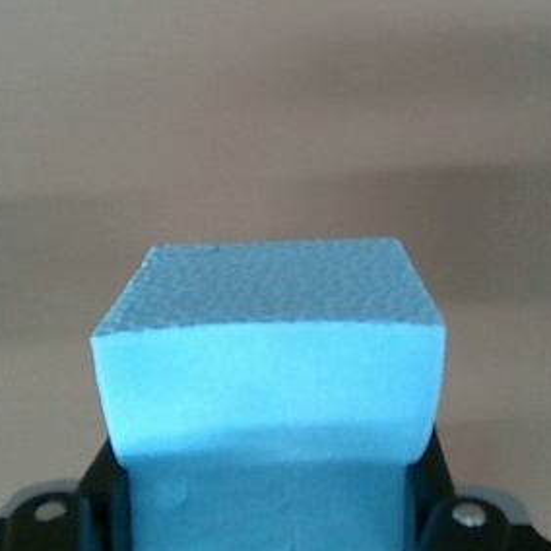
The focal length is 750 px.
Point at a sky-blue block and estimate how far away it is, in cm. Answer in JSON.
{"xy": [270, 371], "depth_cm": 13.2}
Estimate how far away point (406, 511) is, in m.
0.13
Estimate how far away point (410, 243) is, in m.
0.34
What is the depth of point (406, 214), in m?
0.33
